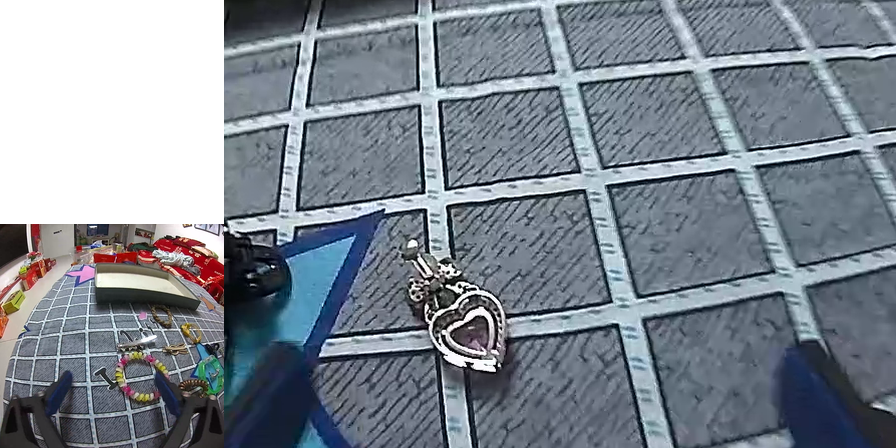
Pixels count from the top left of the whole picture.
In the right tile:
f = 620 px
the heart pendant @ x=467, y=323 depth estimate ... 14cm
